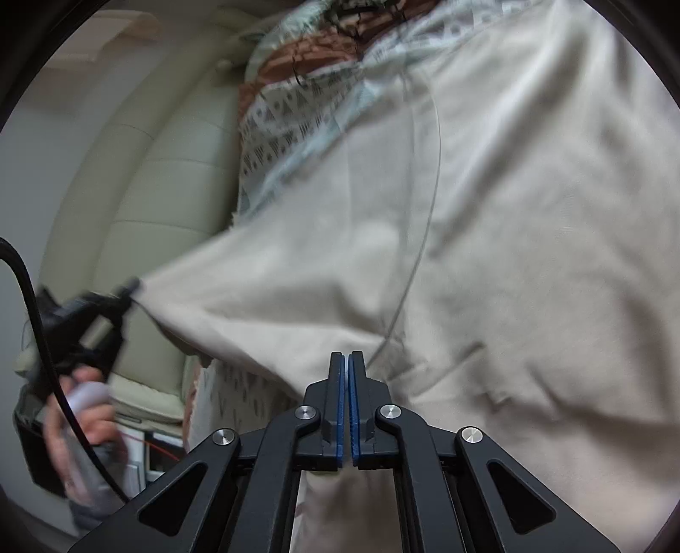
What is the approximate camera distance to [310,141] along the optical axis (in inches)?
14.66

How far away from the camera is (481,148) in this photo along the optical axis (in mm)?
114

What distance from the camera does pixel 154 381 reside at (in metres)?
0.557

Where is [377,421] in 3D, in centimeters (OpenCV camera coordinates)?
(1.2, 4.5, 7.2)

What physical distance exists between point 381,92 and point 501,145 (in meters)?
0.185

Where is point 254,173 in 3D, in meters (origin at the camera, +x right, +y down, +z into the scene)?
(-0.188, -0.231, 0.532)

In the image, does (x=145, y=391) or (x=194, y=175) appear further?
(x=194, y=175)

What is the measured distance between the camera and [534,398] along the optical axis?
63 millimetres

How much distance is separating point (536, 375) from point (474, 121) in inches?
5.59

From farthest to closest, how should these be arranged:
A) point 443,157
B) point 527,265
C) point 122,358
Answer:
point 122,358 → point 443,157 → point 527,265

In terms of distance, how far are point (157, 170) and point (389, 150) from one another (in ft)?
2.562

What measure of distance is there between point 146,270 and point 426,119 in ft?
2.399

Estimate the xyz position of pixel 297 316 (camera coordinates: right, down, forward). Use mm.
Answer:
(-27, 25, 165)

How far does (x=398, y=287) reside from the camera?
138mm

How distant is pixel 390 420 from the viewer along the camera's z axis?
0.071 m

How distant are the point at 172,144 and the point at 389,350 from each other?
904 mm

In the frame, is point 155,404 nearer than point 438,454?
No

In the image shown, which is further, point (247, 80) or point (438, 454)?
point (247, 80)

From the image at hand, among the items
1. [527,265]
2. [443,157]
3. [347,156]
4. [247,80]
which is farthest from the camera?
[247,80]

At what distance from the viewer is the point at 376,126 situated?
21.3 cm

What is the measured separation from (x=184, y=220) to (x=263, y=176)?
315 mm

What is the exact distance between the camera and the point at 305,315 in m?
0.163

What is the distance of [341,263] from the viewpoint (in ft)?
0.535
